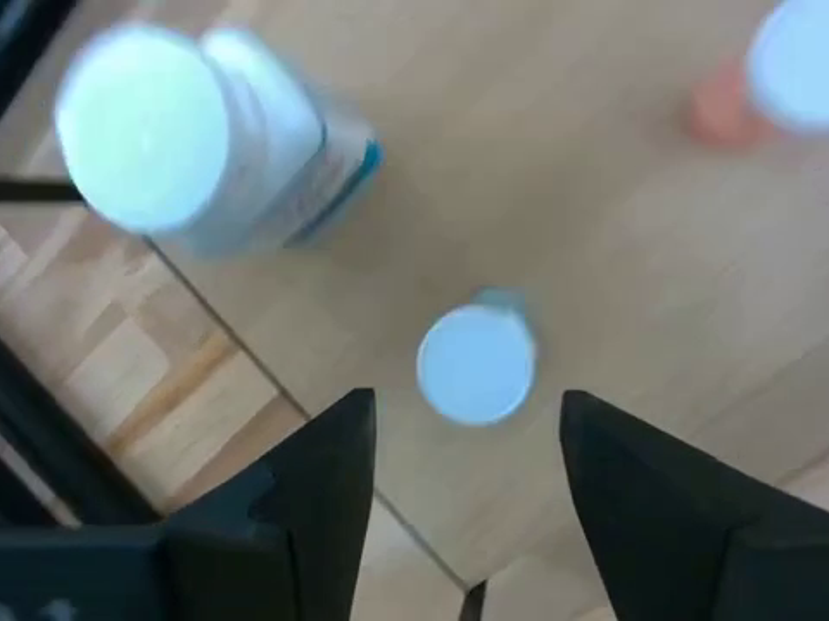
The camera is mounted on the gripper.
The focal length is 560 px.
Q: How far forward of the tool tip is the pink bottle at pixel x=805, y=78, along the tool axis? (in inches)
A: 0.8 in
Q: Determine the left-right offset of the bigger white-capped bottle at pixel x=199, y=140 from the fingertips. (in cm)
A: 5.3 cm left
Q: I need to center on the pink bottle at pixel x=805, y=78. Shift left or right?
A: right
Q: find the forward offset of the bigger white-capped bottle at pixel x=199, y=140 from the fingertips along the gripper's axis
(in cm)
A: 1.8 cm
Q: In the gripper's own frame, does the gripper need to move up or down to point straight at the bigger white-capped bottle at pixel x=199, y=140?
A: up
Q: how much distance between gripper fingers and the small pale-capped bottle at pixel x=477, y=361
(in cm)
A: 2.2 cm
